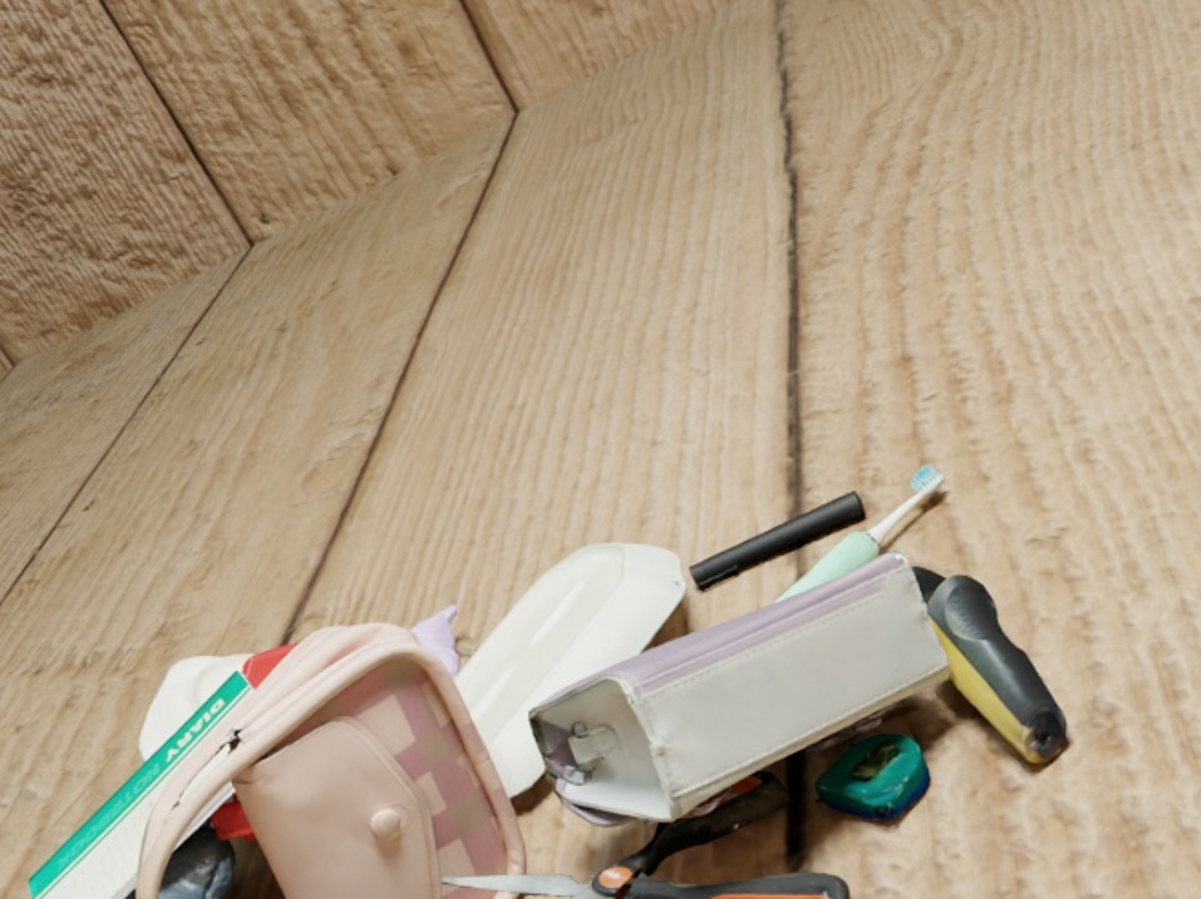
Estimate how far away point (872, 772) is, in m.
0.921
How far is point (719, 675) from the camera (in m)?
0.905
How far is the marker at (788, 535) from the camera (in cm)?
120.3
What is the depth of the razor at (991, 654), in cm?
95.1
